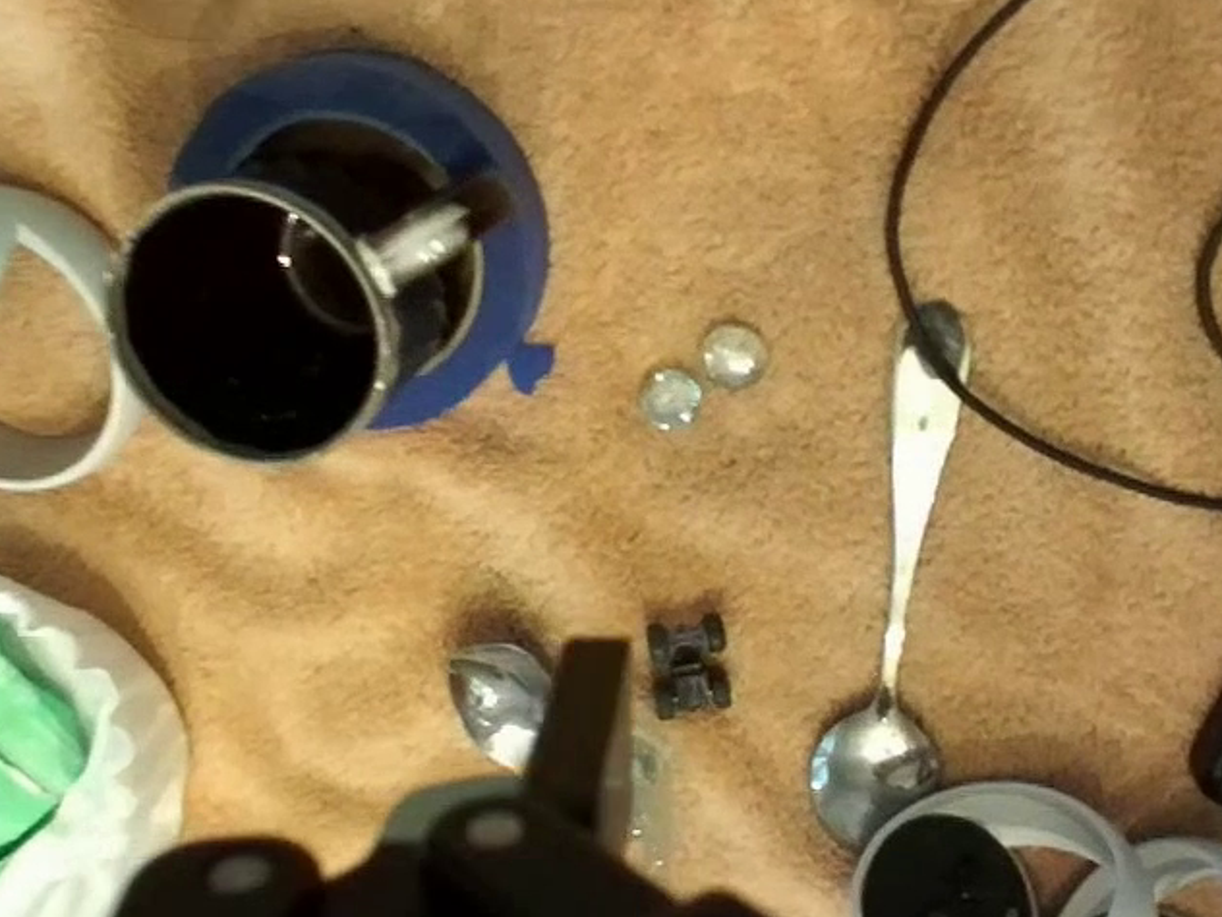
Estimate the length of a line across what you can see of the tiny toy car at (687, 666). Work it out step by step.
True size ≈ 3.2 cm
Edges: (683, 620), (693, 714)
Size in pixels = √((693 - 683)² + (714 - 620)²) = 95 px
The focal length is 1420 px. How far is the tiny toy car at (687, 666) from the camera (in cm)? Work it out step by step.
Depth = focal length × true size / size in pixels = 1420 × 3.2 / 95 = 47.8 cm
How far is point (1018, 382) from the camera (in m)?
0.418
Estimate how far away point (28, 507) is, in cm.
48.5
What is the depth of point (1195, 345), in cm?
40.3
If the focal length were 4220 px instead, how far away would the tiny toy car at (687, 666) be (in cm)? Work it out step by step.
Depth = focal length × true size / size in pixels = 4220 × 3.2 / 95 = 142.1 cm
